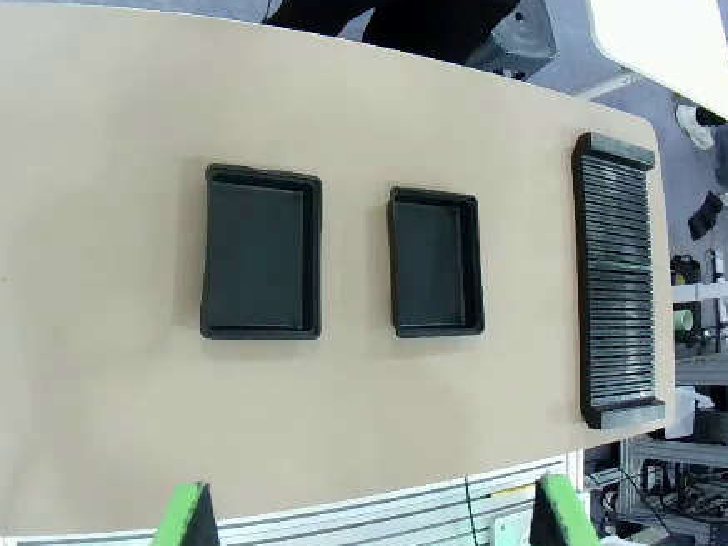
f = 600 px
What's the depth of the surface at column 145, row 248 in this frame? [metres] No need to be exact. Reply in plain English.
Roughly 0.63 m.
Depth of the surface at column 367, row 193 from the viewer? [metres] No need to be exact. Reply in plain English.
0.76 m or so.
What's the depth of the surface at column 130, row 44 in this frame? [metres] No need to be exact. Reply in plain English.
The camera is 0.63 m from the surface at column 130, row 44.
